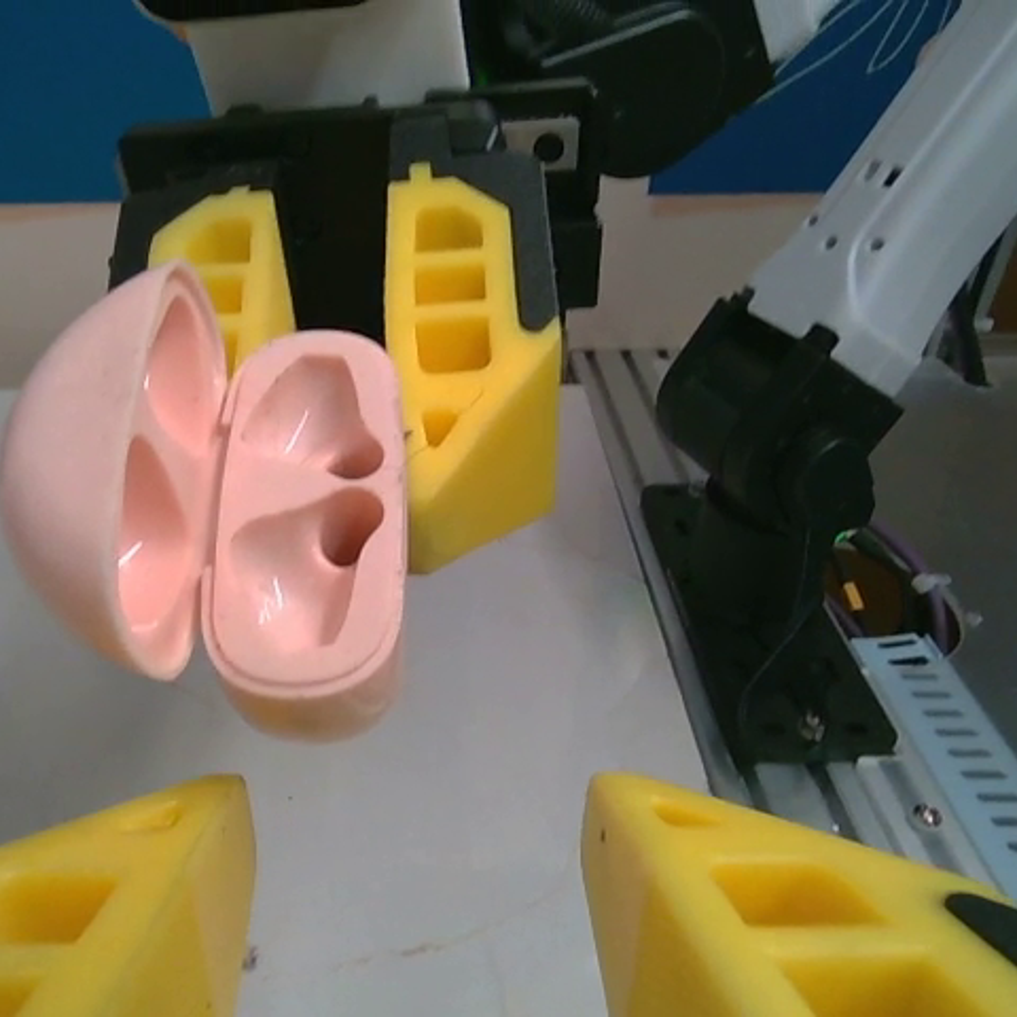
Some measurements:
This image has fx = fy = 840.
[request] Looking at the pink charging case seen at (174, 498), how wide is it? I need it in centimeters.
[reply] Maybe 4.1 centimetres.
